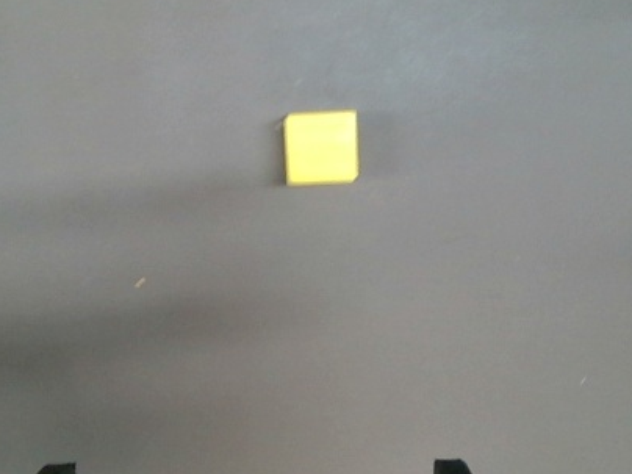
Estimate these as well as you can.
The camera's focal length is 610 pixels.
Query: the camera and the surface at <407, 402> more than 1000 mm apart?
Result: No
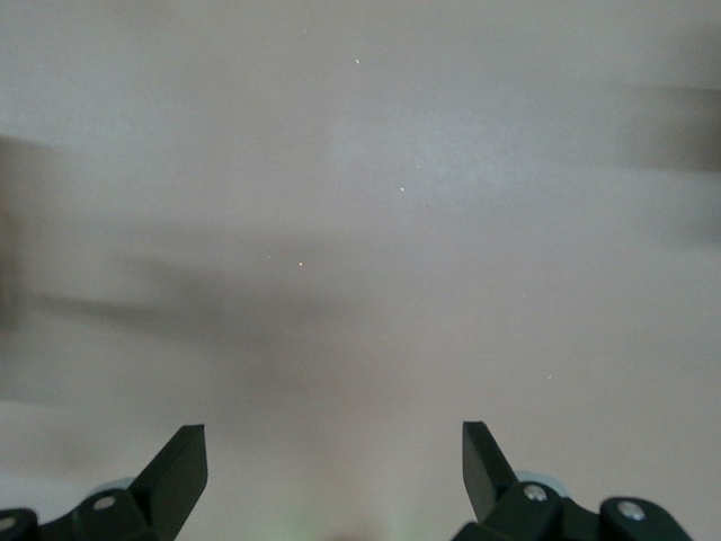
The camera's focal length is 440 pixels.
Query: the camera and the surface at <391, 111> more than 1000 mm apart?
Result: No
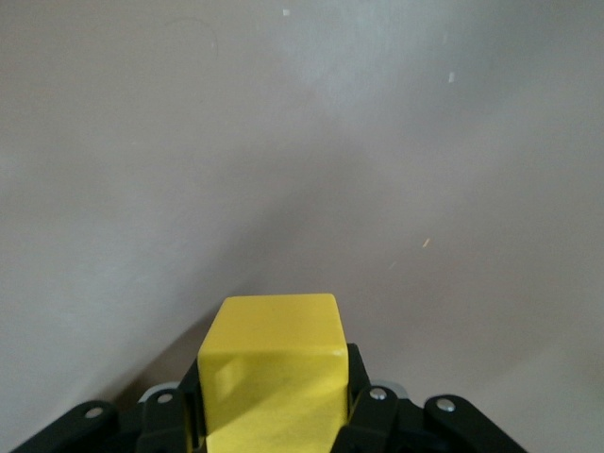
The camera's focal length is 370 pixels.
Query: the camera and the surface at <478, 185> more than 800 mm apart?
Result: No
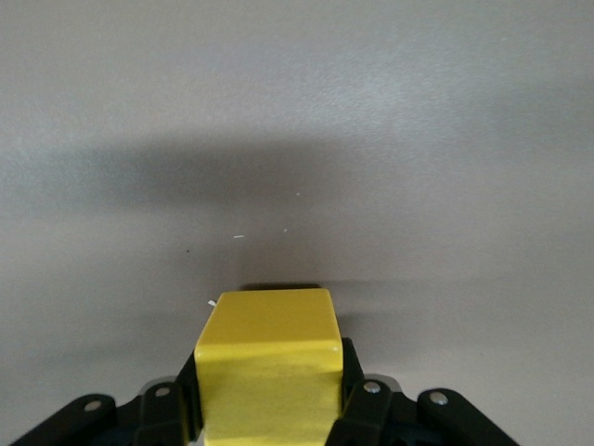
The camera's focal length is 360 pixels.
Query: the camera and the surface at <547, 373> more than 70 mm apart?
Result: Yes
